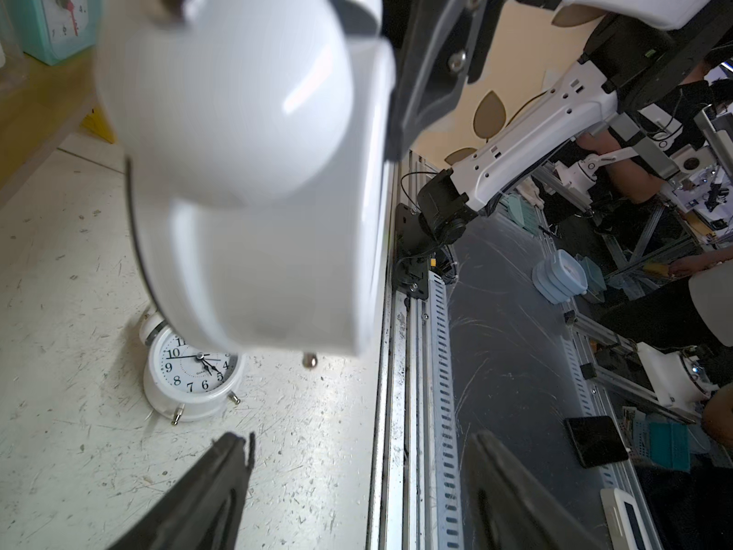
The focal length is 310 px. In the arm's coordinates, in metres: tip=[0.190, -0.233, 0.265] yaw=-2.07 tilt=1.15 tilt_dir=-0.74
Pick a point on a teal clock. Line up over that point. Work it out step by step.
Teal clock: pixel (55, 25)
Where the gripper would land: (230, 488)
Error right in the image ≈ -0.192 m
Error up in the image ≈ 0.231 m
Image right, in the arm's axes = (cos(yaw), sin(yaw)) = (cos(-2.07), sin(-2.07)) = (-0.479, -0.878)
Image up, in the arm's axes = (-sin(yaw), cos(yaw)) = (0.878, -0.479)
Move = error right * image right + error up * image up = -0.192 * (-0.479, -0.878) + 0.231 * (0.878, -0.479) = (0.295, 0.058) m
Goal = tip + move = (0.190, -0.233) + (0.295, 0.058) = (0.485, -0.175) m
Distance to move = sqrt(0.295^2 + 0.058^2) = 0.301 m
Lined up before moving (within 0.02 m)? 0.301 >= 0.02, so no
